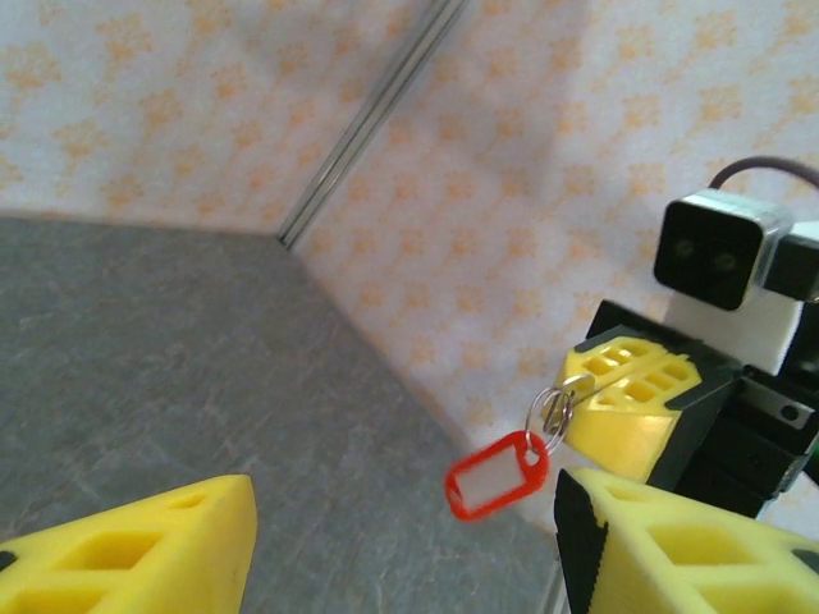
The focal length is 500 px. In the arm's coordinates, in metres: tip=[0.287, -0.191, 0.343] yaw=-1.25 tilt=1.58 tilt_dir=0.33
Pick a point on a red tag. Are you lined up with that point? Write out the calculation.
Red tag: at (498, 473)
Spot straight below the gripper: below the image
Offset right in the image ≈ 0.058 m
Offset up in the image ≈ 0.064 m
Image right, in the arm's axes = (cos(yaw), sin(yaw)) = (cos(-1.25), sin(-1.25)) = (0.315, -0.949)
Image up, in the arm's axes = (-sin(yaw), cos(yaw)) = (0.949, 0.315)
Move = offset right · image right + offset up · image up = 0.058 · (0.315, -0.949) + 0.064 · (0.949, 0.315) = (0.079, -0.035) m
New position = tip + move = (0.287, -0.191) + (0.079, -0.035) = (0.366, -0.226) m
Length of the move = √(0.079² + (-0.035)²) = 0.086 m
Lined up (within 0.02 m)? 0.086 ≥ 0.02, so no
